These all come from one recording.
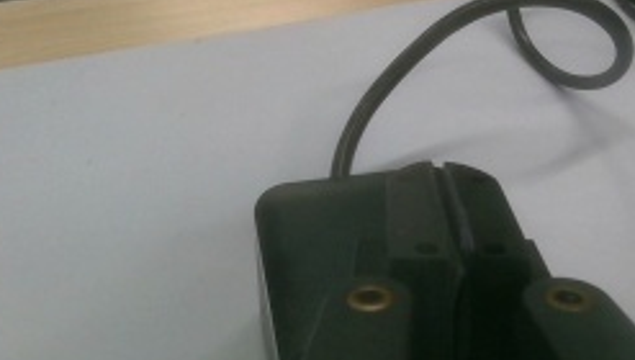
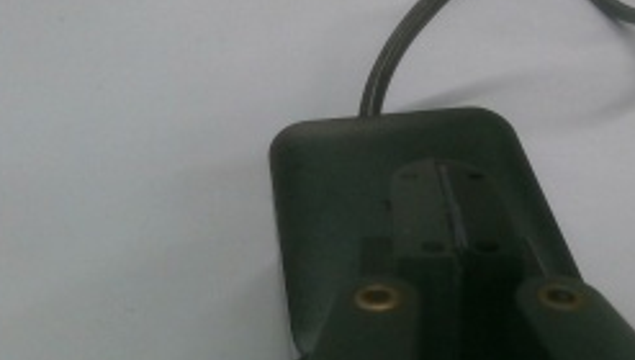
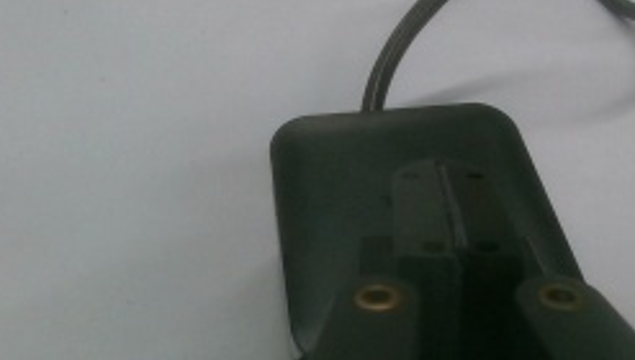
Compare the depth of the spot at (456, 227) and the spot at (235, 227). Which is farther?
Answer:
the spot at (235, 227)
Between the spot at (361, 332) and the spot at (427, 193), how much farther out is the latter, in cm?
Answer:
about 2.5 cm
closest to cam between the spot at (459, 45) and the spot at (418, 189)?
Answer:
the spot at (418, 189)
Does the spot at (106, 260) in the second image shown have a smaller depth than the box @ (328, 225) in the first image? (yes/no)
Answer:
no
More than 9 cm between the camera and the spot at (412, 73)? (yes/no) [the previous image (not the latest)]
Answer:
yes
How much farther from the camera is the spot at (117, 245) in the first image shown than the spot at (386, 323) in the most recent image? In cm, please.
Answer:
14.2 cm
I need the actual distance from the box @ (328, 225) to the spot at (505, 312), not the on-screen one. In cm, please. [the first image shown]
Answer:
about 6.9 cm
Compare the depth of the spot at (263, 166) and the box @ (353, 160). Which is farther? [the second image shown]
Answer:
the spot at (263, 166)
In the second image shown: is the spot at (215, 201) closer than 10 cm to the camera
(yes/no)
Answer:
no
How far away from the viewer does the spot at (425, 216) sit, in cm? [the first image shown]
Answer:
about 9.2 cm
